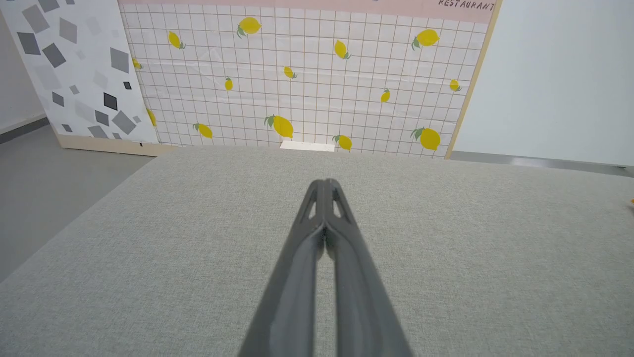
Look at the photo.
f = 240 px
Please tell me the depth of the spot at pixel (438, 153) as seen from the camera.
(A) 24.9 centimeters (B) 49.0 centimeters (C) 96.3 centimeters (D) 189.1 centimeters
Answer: C
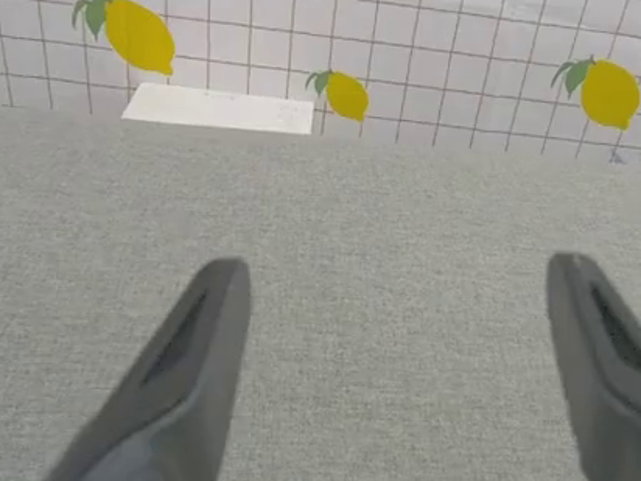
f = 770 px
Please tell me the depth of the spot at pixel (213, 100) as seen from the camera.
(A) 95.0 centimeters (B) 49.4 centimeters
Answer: A
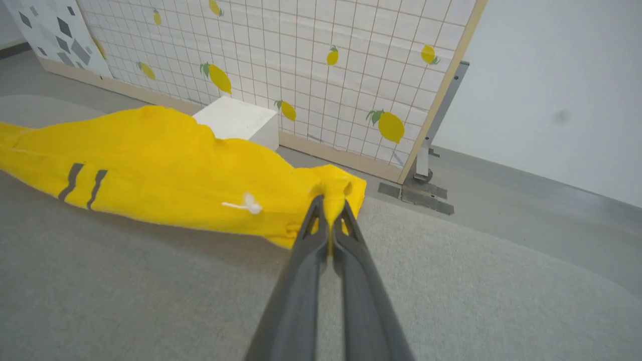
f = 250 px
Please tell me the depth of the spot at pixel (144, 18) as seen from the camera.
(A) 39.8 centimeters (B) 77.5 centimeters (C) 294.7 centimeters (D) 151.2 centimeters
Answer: B
